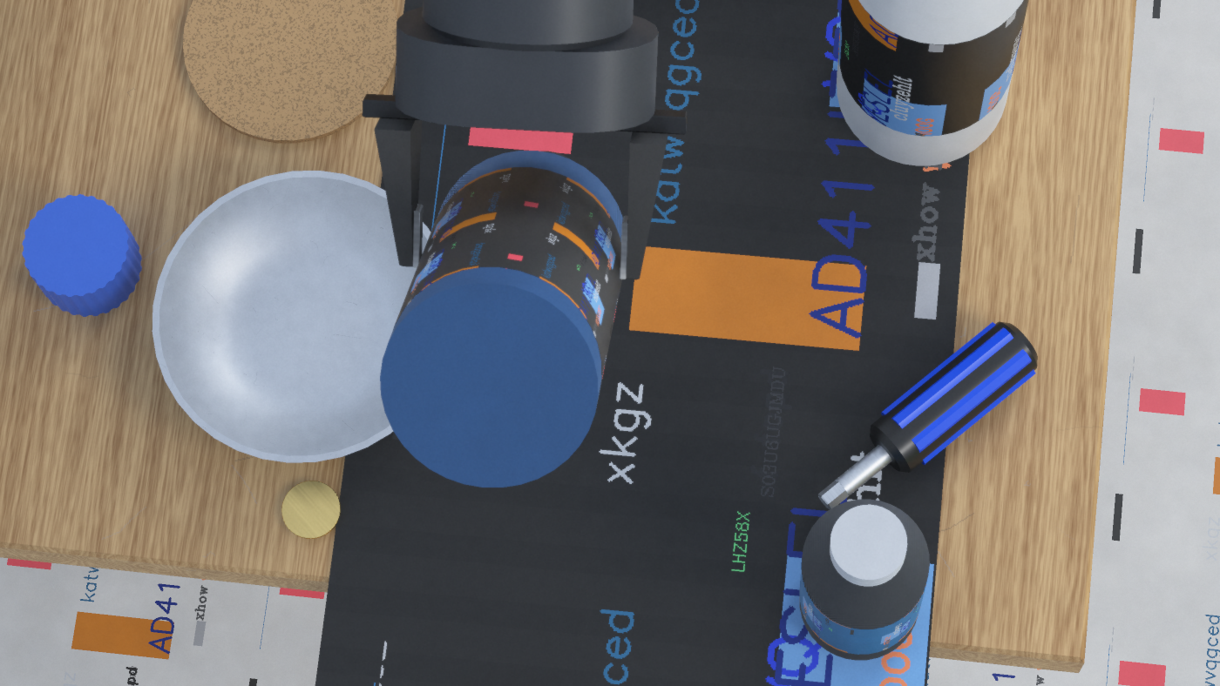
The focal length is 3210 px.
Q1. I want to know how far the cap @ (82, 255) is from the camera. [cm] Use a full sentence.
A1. The cap @ (82, 255) sits 139 cm from the camera.

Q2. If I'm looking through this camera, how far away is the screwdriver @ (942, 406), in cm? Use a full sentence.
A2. The camera is separated from the screwdriver @ (942, 406) by 136 cm.

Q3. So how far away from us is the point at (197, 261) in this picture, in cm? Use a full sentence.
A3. Along the camera's viewing axis, the point at (197, 261) is 140 cm out.

